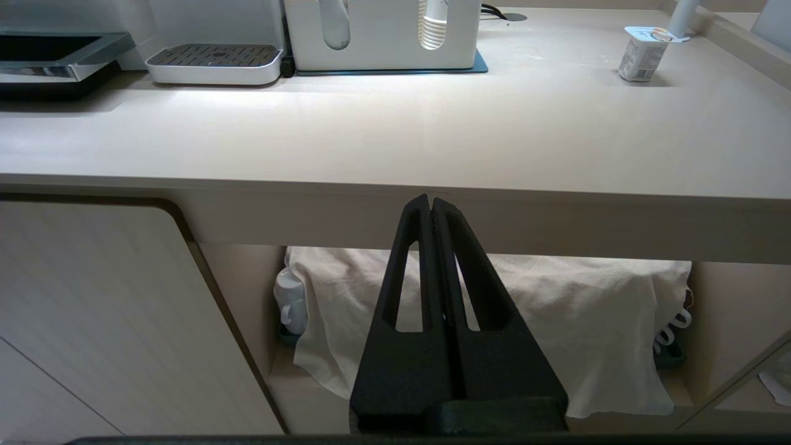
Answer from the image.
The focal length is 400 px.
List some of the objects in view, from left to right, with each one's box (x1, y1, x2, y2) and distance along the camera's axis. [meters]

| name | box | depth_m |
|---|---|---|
| white drip tray | [146, 44, 282, 85] | 0.573 |
| dark green tray | [277, 323, 301, 347] | 0.783 |
| white plastic holder | [284, 0, 481, 70] | 0.580 |
| beige cloth | [287, 247, 691, 418] | 0.702 |
| dark green tray | [654, 339, 685, 370] | 0.759 |
| white cup | [655, 328, 675, 346] | 0.753 |
| white cup | [670, 308, 692, 329] | 0.736 |

